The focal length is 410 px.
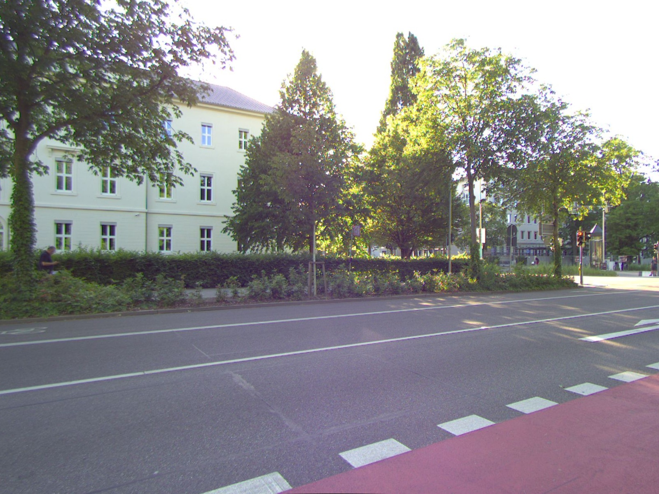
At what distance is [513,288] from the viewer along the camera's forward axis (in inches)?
752

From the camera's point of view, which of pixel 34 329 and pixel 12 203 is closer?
pixel 34 329

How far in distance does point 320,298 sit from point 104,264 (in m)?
8.92

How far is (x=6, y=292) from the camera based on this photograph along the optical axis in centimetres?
1016

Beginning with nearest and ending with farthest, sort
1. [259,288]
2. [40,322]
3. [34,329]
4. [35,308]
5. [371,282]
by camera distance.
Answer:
[34,329], [40,322], [35,308], [259,288], [371,282]

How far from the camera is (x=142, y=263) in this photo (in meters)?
17.0

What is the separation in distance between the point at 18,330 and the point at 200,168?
2596cm

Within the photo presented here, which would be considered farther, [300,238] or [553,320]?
[300,238]

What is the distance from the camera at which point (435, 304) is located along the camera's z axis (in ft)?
38.6

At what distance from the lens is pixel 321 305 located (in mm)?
12272

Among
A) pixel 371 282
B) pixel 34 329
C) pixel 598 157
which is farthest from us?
pixel 598 157

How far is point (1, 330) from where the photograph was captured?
8159 mm

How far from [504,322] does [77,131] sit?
37.1 feet

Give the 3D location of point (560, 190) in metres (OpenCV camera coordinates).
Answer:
(11.83, -2.76, 20.48)

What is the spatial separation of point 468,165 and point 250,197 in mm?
12229

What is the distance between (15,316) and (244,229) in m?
14.4

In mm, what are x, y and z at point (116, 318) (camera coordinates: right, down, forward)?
(-5011, 1627, 9646)

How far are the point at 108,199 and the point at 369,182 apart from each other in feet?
61.3

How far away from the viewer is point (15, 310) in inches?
391

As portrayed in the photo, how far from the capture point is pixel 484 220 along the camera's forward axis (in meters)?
65.5

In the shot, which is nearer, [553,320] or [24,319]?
[553,320]

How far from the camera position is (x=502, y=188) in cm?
2463

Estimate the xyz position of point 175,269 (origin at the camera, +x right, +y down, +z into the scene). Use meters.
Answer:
(-6.64, 0.93, 17.66)
